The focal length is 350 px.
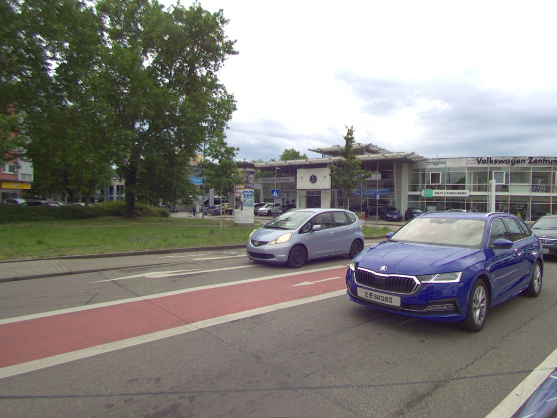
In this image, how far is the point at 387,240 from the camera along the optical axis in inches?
223

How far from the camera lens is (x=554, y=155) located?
3739 centimetres

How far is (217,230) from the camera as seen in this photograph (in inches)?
734

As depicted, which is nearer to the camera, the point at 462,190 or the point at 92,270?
the point at 92,270

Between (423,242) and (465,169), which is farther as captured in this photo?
(465,169)

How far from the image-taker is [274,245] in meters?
8.51

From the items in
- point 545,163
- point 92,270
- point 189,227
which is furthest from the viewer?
point 545,163

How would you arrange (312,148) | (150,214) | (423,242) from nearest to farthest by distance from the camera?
(423,242) → (150,214) → (312,148)

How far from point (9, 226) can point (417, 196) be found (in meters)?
41.4

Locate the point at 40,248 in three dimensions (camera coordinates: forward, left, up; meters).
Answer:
(11.01, 7.49, -1.20)

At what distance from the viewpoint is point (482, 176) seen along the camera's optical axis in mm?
42338

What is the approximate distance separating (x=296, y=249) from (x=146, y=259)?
4239mm

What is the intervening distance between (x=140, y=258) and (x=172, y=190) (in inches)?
789

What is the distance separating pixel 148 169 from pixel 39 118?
9.51 meters

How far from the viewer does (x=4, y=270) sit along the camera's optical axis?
7.72 meters

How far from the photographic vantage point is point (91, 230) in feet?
63.3

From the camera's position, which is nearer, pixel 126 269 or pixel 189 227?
pixel 126 269

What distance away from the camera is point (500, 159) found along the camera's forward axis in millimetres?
38112

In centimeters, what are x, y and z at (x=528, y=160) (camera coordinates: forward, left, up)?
(3751, -2744, 509)

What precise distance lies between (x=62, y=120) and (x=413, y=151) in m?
32.2

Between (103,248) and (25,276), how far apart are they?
3928mm

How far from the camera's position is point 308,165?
4888cm

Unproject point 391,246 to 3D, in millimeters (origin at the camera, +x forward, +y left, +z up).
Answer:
(5055, -1654, -532)
